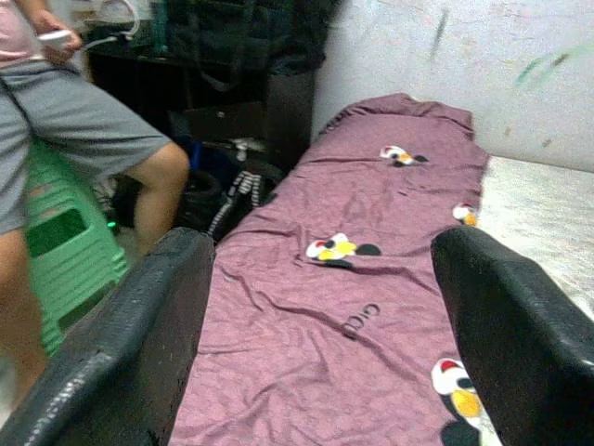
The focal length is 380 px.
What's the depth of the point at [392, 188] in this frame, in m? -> Approximately 0.92 metres.
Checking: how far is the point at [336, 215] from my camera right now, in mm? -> Approximately 833 millimetres.
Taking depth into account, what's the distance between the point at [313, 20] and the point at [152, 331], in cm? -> Approximately 108 centimetres.
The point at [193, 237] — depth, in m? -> Approximately 0.09 metres.
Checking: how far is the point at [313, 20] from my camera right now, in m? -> Approximately 1.00 metres.
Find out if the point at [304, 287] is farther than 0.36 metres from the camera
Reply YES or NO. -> YES.
